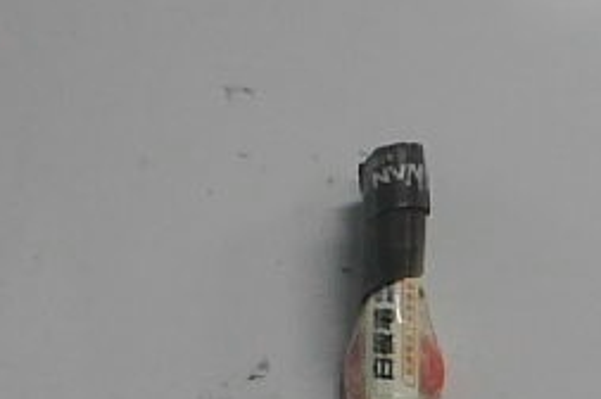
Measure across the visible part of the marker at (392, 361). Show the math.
Actual span ~ 2.8 cm
Edge pixels: (348, 361), (440, 361)
Apparent span = 440 - 348 = 92 px
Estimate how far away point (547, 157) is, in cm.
37.0
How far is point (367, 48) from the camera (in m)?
0.376
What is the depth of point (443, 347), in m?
0.355
